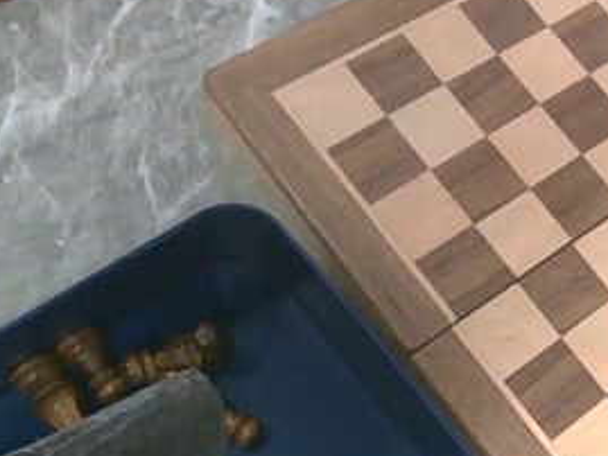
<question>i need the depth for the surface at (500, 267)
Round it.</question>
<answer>39 cm.</answer>
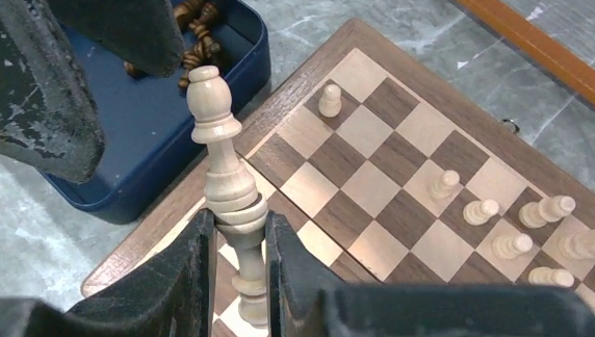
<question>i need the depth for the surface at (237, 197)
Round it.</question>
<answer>14 cm.</answer>
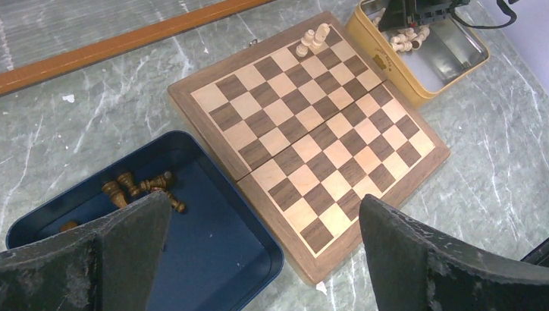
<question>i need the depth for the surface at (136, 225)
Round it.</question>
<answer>11 cm.</answer>
